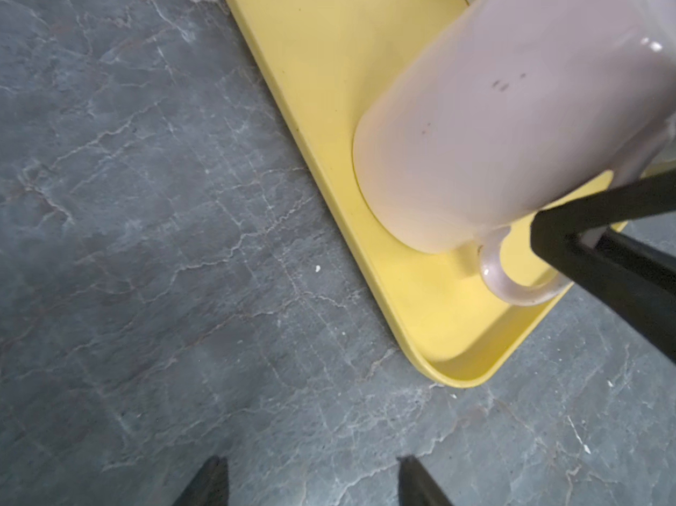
Suppose I mirror this picture across its horizontal axis. Would the mug at <548, 91> then appear on the left or right?
Right
Scanning the camera image from right to left, does the mug at <548, 91> show up earlier than the gripper?
Yes
